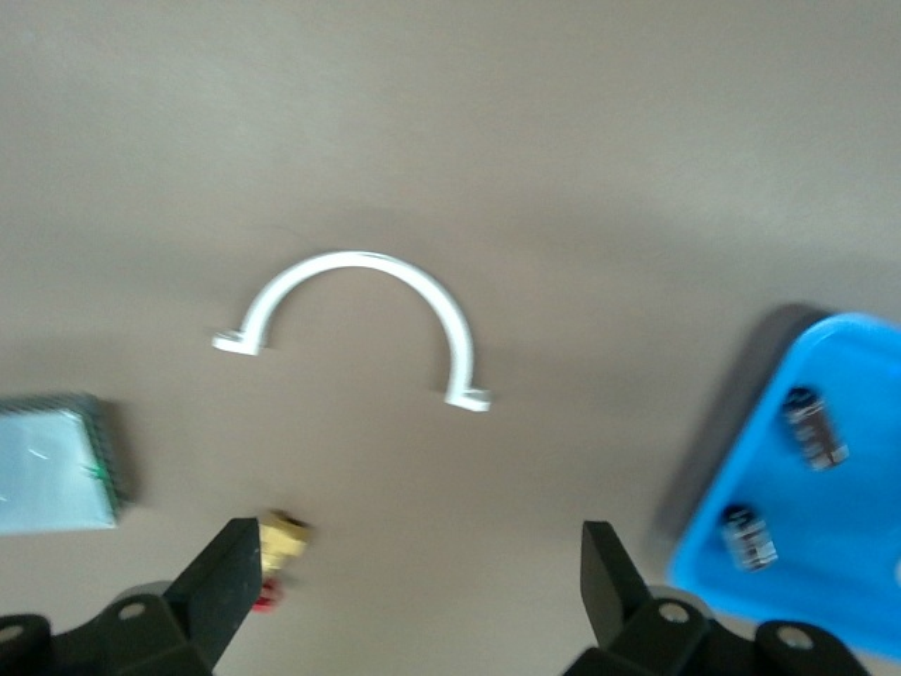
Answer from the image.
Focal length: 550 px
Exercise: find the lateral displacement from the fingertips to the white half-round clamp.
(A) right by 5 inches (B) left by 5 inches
B
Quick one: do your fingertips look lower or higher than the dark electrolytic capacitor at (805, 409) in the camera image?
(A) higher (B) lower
B
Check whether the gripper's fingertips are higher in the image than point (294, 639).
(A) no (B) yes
B
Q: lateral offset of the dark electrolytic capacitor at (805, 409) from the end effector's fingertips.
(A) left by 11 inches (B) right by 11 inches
B
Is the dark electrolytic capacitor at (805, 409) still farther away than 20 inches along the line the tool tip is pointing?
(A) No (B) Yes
A
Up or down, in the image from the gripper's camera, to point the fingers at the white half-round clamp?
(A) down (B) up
B
